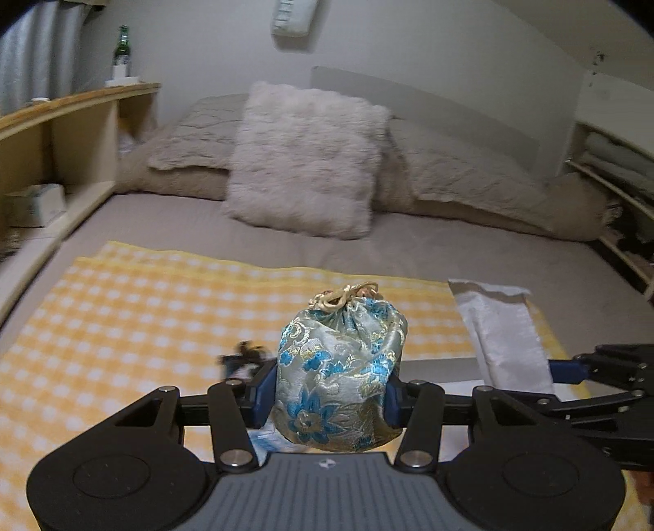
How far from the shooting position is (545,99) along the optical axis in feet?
3.138

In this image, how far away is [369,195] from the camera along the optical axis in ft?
2.320

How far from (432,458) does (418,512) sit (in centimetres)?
1.7

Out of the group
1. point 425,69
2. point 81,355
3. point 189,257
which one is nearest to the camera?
point 81,355

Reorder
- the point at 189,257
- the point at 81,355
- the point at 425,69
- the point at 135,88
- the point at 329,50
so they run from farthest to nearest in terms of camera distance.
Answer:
the point at 425,69 → the point at 329,50 → the point at 135,88 → the point at 189,257 → the point at 81,355

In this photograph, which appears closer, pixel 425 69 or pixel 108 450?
pixel 108 450

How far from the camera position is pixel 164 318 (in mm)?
410

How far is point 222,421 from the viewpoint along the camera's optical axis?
7.7 centimetres

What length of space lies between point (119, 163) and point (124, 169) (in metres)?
0.040

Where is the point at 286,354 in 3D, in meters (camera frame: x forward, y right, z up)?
(0.132, -0.017, -0.025)

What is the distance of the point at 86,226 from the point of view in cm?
53.3

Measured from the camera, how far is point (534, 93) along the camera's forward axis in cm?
94.3

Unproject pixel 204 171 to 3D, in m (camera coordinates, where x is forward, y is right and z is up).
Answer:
(0.701, -0.316, 0.331)

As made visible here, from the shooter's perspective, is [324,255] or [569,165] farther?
[569,165]

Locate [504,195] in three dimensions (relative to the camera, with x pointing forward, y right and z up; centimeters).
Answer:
(90.2, 63.0, 36.7)

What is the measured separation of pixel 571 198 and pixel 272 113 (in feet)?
4.416

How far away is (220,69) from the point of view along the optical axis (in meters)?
0.809

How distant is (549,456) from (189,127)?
90.8cm

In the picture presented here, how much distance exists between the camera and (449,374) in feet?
1.325

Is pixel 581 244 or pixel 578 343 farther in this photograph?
pixel 581 244

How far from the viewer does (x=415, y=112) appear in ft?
3.337

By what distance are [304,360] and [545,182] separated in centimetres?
166.8

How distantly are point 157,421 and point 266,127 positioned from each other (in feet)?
2.296
